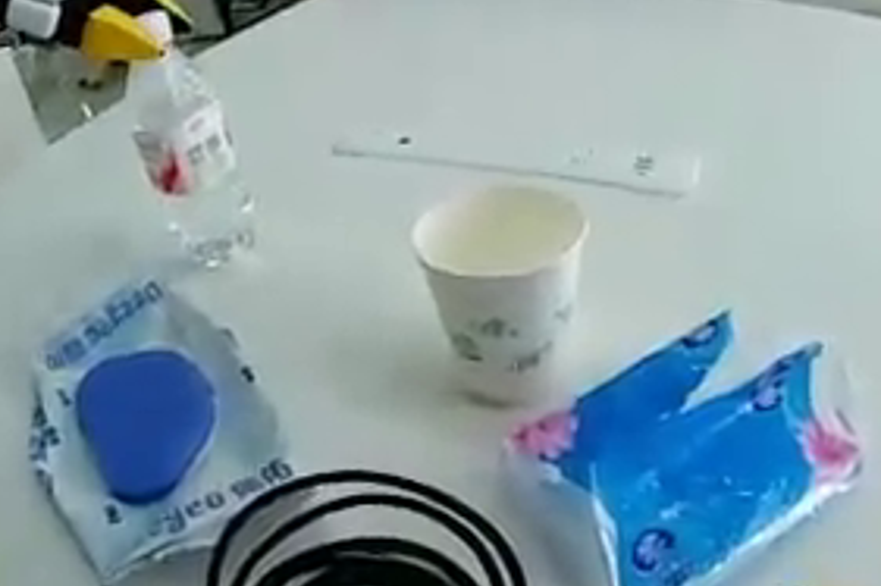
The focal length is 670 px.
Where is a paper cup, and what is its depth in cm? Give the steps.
Location: (496, 249)
Edge pixels: (485, 190), (552, 383)
Size in the image = √((552 − 485)² + (383 − 190)²) = 204 px
Real size ≈ 9.7 cm
Distance = focal length × real size / size in the image = 670 × 9.7 / 204 = 31.9 cm
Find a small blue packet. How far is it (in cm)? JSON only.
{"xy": [656, 487], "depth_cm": 23.0}
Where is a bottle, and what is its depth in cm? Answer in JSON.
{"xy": [177, 111], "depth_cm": 39.0}
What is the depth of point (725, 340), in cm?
28.7
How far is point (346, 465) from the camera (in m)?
0.31
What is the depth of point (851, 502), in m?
0.23
